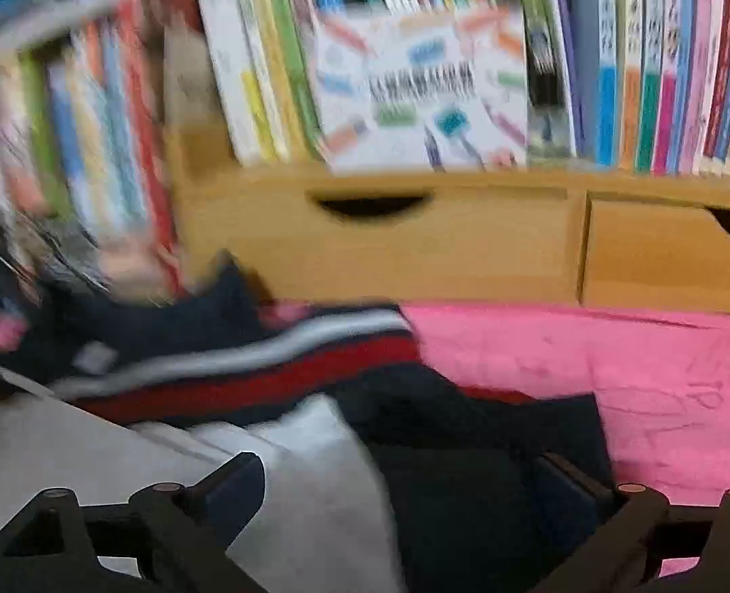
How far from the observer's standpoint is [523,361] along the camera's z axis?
0.251m

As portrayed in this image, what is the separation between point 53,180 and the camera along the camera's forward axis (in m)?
0.363

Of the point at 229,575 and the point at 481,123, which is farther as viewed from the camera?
the point at 481,123

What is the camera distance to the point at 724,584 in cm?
4.8

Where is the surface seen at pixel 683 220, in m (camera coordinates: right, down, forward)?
(0.185, -0.049, 0.255)

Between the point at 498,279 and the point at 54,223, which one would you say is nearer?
the point at 498,279

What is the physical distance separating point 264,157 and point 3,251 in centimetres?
25.8

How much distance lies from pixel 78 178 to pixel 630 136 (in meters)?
0.408

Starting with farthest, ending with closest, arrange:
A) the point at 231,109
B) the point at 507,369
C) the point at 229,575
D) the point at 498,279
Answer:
1. the point at 231,109
2. the point at 498,279
3. the point at 507,369
4. the point at 229,575

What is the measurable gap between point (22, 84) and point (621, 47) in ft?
1.429

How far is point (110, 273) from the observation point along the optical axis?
0.339 m

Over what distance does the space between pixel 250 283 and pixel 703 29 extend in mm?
336

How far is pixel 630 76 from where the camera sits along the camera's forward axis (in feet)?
0.833

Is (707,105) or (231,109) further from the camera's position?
(231,109)

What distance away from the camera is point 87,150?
352mm

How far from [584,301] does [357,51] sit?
0.198 m

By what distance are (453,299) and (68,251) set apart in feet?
1.031

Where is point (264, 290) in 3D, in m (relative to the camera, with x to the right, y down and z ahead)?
(-0.064, -0.004, 0.323)

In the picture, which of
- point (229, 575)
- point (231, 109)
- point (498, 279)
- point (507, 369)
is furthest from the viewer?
point (231, 109)

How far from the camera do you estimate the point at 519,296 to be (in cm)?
29.7

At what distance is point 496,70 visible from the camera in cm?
25.2

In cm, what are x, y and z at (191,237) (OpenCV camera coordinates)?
(-11.4, -4.0, 32.0)

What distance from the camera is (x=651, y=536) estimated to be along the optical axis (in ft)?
0.224
